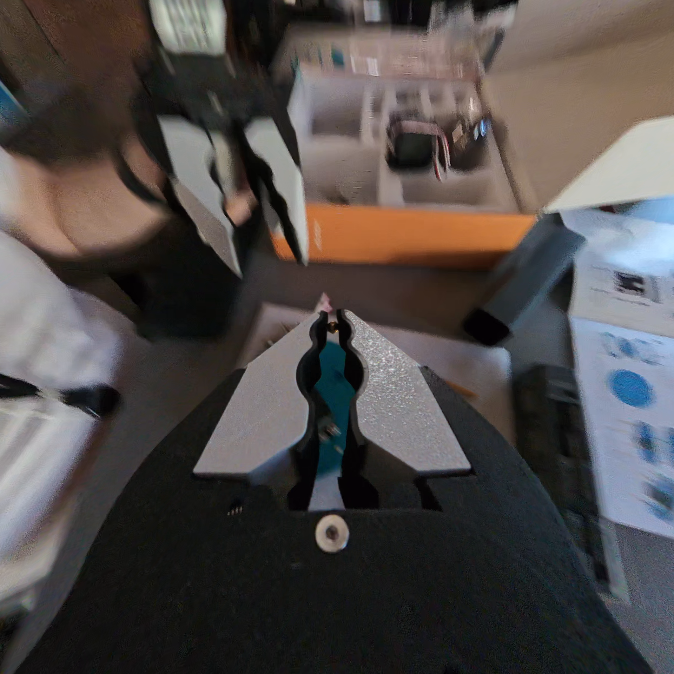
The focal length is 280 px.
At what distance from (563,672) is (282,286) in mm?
346

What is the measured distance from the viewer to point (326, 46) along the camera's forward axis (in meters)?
0.699

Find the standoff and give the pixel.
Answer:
(331, 325)

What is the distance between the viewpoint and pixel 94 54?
2339 millimetres

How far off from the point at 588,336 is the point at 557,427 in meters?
0.149

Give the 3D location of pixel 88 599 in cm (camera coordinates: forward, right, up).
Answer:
(4.6, -4.0, -4.3)

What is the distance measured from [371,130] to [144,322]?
38.6 centimetres

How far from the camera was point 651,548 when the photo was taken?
235 millimetres

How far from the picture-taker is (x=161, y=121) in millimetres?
169

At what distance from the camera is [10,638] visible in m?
0.271

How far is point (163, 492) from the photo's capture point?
0.060m

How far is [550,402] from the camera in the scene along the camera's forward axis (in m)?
0.248

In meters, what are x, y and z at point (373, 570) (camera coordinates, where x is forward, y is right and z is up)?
(0.046, 0.006, -0.038)

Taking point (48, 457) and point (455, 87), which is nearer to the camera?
point (48, 457)

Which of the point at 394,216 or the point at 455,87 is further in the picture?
the point at 455,87

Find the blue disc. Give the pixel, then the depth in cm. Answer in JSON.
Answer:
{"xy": [334, 375], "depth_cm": 25.0}

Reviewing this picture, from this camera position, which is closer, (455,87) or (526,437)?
(526,437)

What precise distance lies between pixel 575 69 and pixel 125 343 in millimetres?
699

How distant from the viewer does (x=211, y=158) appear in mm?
177
